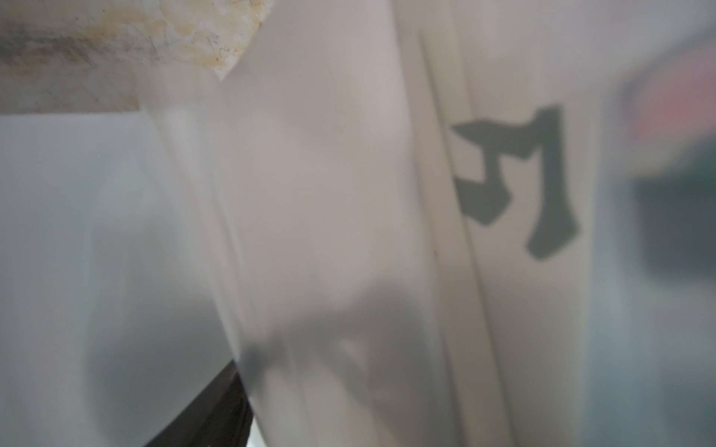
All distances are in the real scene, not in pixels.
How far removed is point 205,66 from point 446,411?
0.236 metres

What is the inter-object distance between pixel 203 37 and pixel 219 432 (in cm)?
21.2

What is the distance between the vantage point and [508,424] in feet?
0.199

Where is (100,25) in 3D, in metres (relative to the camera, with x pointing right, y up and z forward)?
(-0.135, 0.096, 0.133)

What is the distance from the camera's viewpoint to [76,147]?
0.386 feet

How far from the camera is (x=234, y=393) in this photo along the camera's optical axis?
76 millimetres

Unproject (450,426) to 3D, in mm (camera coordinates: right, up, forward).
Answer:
(43, -89, 113)

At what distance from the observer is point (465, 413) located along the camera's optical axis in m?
0.083

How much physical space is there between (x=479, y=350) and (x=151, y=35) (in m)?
0.245

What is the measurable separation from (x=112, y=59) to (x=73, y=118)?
3.8 cm

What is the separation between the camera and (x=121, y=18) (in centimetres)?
14.0

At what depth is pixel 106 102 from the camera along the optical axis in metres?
0.129

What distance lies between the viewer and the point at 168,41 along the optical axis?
156 mm

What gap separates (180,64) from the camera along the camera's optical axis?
158mm

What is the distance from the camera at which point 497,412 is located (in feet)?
0.211

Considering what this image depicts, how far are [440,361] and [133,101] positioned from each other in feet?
0.664

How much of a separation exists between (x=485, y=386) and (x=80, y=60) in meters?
0.217

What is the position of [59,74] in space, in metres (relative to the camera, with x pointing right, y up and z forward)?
(-0.139, 0.063, 0.118)
